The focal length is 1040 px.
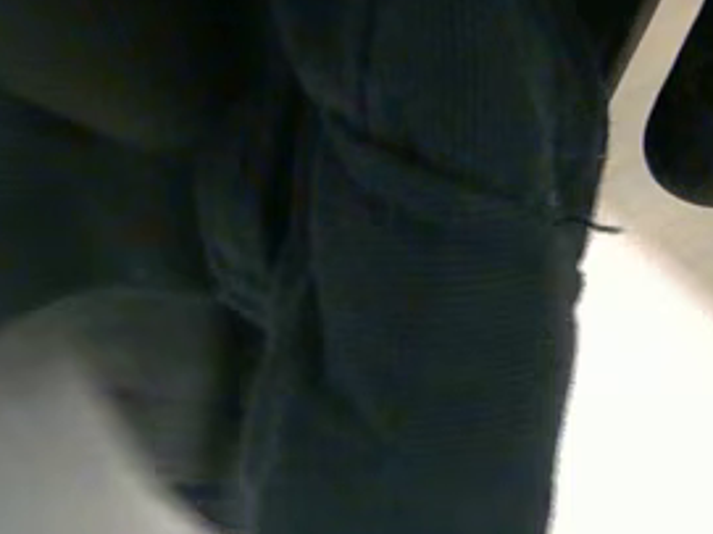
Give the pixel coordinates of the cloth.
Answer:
(96, 27)

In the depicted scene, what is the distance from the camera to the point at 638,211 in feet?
2.265

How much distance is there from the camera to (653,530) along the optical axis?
15.73 inches

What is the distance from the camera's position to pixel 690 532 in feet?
1.346

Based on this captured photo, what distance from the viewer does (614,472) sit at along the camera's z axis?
0.421 m

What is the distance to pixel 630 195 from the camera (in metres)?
0.694
